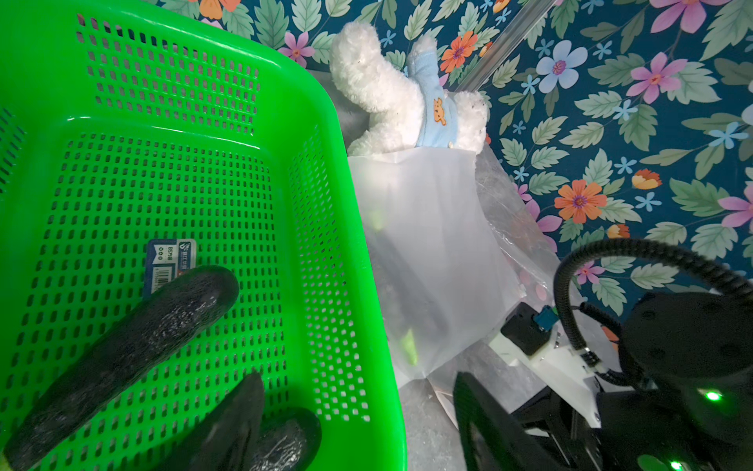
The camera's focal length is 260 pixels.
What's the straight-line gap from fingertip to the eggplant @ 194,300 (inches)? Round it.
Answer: Approximately 6 in.
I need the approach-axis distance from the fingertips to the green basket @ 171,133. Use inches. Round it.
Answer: About 9 in, forward only.
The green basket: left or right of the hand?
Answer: left
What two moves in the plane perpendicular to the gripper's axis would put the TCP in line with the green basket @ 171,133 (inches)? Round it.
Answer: Move the gripper 8 in to the left and 2 in up.
